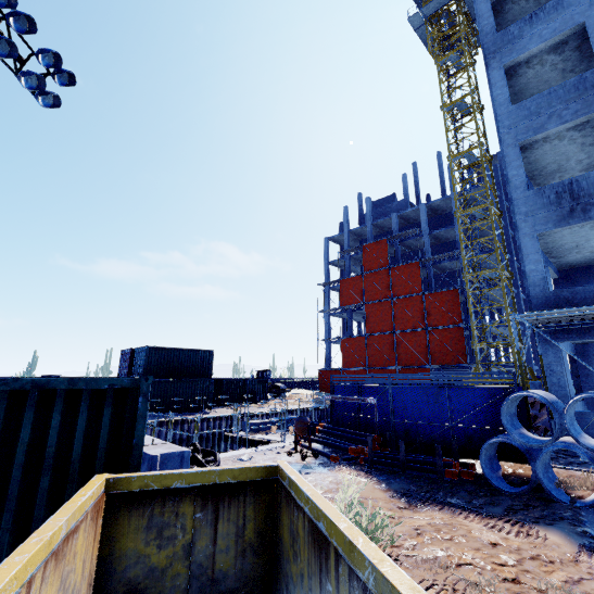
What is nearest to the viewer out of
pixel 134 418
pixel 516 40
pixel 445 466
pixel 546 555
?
pixel 134 418

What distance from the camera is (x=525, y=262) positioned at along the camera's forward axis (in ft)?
41.4

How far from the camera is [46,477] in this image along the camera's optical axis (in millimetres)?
4054

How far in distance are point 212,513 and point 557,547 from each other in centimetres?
569

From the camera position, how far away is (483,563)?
5249mm

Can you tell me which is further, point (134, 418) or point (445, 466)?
point (445, 466)

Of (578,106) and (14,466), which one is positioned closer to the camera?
(14,466)

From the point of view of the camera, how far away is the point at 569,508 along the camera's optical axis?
7.03m

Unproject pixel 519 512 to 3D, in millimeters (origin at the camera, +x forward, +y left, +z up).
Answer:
(7292, -4664, -4461)

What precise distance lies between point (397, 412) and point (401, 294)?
30.3m

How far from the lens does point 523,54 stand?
1375 centimetres

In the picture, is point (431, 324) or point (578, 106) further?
point (431, 324)

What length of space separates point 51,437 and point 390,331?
3929 cm

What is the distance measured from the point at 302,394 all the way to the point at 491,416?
34233 mm

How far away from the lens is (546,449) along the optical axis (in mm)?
7631

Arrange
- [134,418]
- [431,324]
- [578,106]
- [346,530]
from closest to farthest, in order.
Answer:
1. [346,530]
2. [134,418]
3. [578,106]
4. [431,324]

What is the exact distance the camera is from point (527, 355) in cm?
3562

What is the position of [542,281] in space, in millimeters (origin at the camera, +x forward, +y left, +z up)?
(12140, -8908, 571)

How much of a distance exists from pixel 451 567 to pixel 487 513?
2812mm

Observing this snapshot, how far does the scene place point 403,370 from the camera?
3893cm

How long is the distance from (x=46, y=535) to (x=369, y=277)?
43532 millimetres

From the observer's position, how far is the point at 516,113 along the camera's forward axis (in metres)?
13.6

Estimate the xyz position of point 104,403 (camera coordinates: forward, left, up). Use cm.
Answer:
(449, 235, -130)
